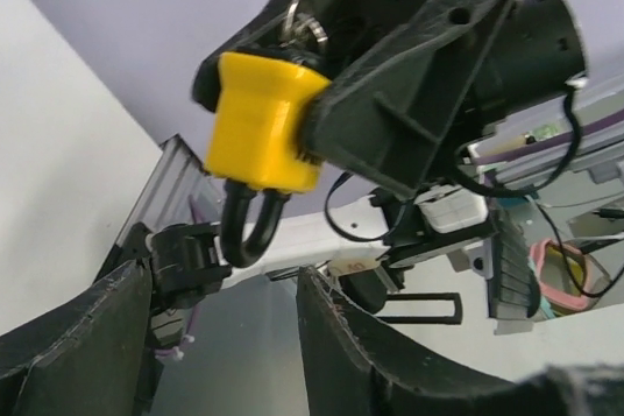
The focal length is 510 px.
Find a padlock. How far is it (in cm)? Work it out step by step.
Pixel: (263, 122)
Endpoints: (259, 189), (275, 60)
Span in pixels = √((275 - 259)² + (189 - 60)²) = 130 px
True span ≈ 3.4 cm
Depth = focal length × true span / span in pixels = 510 × 3.4 / 130 = 13.3 cm
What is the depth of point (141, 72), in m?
0.771
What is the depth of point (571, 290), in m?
2.428
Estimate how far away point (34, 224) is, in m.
0.549
